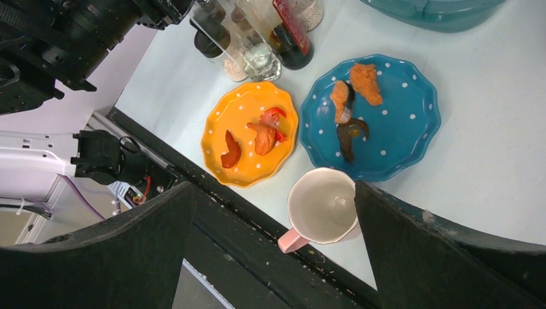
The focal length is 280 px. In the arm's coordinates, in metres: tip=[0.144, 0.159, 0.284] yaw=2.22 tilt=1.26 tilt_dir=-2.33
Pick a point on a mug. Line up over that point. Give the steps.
Mug: at (322, 205)
Where the gripper would land: (365, 225)
Error right in the image ~ -0.049 m
Error up in the image ~ 0.026 m
Image right, in the arm's axes = (cos(yaw), sin(yaw)) = (cos(2.22), sin(2.22)) = (-0.605, 0.797)
Image up, in the arm's axes = (-sin(yaw), cos(yaw)) = (-0.797, -0.605)
Move = error right * image right + error up * image up = -0.049 * (-0.605, 0.797) + 0.026 * (-0.797, -0.605) = (0.009, -0.055) m
Target = tip + move = (0.144, 0.159) + (0.009, -0.055) = (0.153, 0.104) m
Length of the move = sqrt(0.009**2 + (-0.055)**2) = 0.056 m
Lined up before moving (within 0.02 m)? 0.056 >= 0.02, so no
